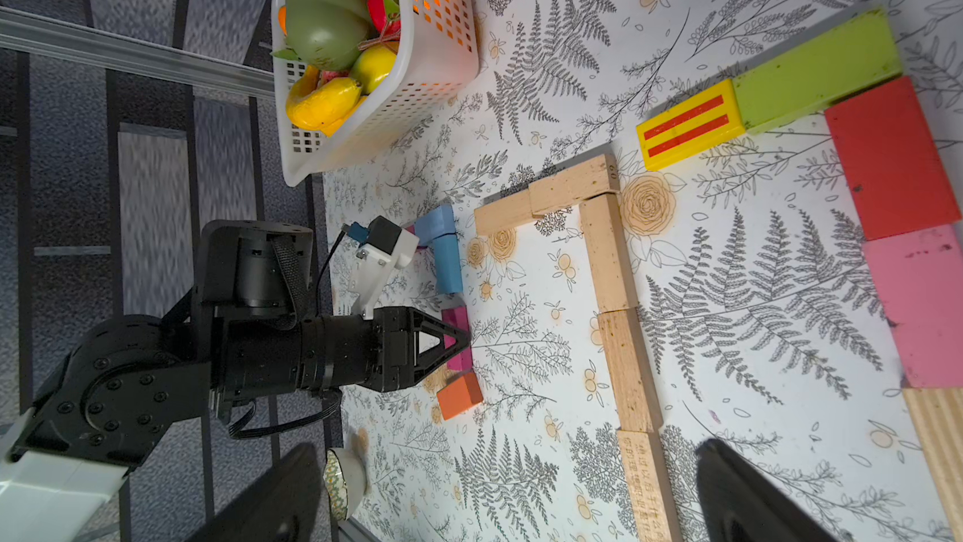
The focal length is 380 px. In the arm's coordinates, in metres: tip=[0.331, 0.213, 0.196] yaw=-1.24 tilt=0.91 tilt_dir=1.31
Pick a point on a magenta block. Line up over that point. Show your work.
Magenta block: pixel (941, 328)
Where the gripper would land: (744, 338)
Error right in the image ~ 0.076 m
Error up in the image ~ 0.018 m
Image right, in the arm's axes = (cos(yaw), sin(yaw)) = (cos(-1.24), sin(-1.24)) = (0.325, -0.946)
Image up, in the arm's axes = (-sin(yaw), cos(yaw)) = (0.946, 0.325)
Move = error right * image right + error up * image up = 0.076 * (0.325, -0.946) + 0.018 * (0.946, 0.325) = (0.042, -0.066) m
Target = tip + move = (0.331, 0.213) + (0.042, -0.066) = (0.373, 0.147) m
Distance to move = sqrt(0.042**2 + (-0.066)**2) = 0.078 m
Lined up already (within 0.02 m)? 0.078 >= 0.02, so no
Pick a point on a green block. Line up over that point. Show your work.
Green block: pixel (839, 64)
Where the gripper would land: (744, 338)
Error right in the image ~ 0.044 m
Error up in the image ~ 0.130 m
Image right, in the arm's axes = (cos(yaw), sin(yaw)) = (cos(-1.24), sin(-1.24)) = (0.325, -0.946)
Image up, in the arm's axes = (-sin(yaw), cos(yaw)) = (0.946, 0.325)
Move = error right * image right + error up * image up = 0.044 * (0.325, -0.946) + 0.130 * (0.946, 0.325) = (0.137, 0.001) m
Target = tip + move = (0.331, 0.213) + (0.137, 0.001) = (0.468, 0.214) m
Distance to move = sqrt(0.137**2 + 0.001**2) = 0.137 m
Lined up already (within 0.02 m)? 0.137 >= 0.02, so no
